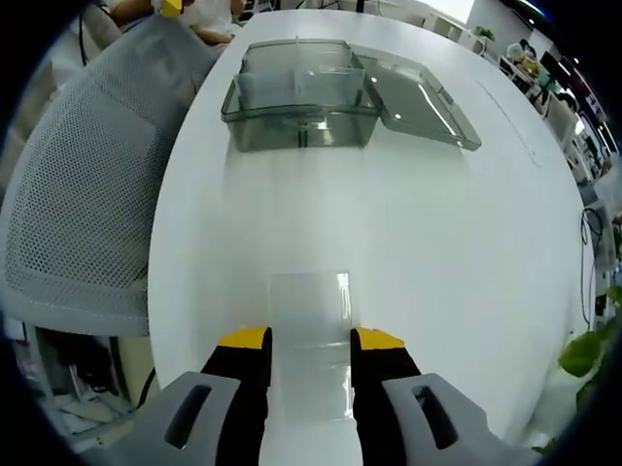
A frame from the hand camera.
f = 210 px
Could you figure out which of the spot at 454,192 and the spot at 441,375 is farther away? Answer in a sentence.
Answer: Of the pair the spot at 454,192 and the spot at 441,375, the one farther out is the spot at 454,192.
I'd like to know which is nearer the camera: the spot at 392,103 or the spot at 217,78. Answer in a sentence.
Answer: Between the spot at 392,103 and the spot at 217,78, the lens is nearest to the spot at 392,103.
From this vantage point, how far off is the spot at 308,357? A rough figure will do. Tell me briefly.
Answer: The spot at 308,357 sits 5 inches from the camera.
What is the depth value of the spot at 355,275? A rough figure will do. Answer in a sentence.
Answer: From where the picture was taken, the spot at 355,275 is about 5 inches away.
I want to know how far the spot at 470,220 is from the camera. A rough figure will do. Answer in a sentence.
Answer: The camera is separated from the spot at 470,220 by 6 inches.
